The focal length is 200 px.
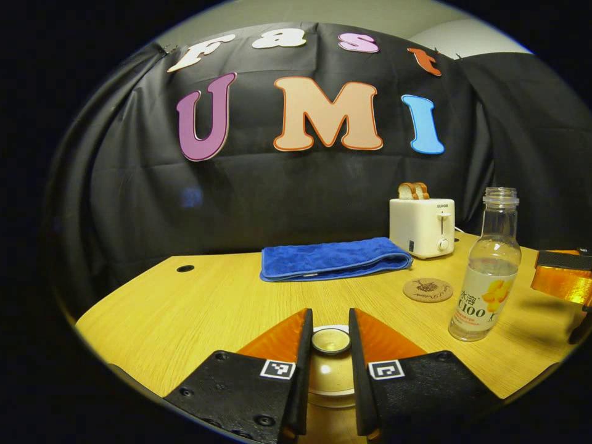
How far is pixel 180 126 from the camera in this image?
538mm

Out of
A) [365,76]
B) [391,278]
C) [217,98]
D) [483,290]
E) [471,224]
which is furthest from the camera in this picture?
[471,224]

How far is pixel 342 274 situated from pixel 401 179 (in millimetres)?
441

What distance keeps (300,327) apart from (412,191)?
495 mm

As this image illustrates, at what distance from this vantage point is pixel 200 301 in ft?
1.039

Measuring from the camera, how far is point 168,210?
60.3cm

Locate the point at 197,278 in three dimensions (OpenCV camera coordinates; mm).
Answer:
(-255, 156, 436)

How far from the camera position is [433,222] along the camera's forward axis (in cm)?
37.5

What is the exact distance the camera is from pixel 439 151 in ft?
1.831

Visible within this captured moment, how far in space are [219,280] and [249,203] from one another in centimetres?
28.6

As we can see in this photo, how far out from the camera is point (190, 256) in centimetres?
63.3

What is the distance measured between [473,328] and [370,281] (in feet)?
0.798

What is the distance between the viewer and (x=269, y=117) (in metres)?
0.538

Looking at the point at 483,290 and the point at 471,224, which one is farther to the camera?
the point at 471,224

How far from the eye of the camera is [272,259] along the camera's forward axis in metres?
0.483

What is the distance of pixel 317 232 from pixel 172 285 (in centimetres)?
46.3

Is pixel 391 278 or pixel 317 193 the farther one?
pixel 317 193

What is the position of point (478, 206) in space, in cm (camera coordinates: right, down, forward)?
(75.7, -8.2, 56.2)

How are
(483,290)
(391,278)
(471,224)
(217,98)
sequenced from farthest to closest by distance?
(471,224), (217,98), (391,278), (483,290)

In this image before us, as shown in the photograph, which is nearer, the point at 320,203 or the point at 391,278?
the point at 391,278

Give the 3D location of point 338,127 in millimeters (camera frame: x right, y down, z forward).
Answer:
(123, -344, 558)

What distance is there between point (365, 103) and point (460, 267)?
64.7 centimetres

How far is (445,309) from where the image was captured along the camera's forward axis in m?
0.198
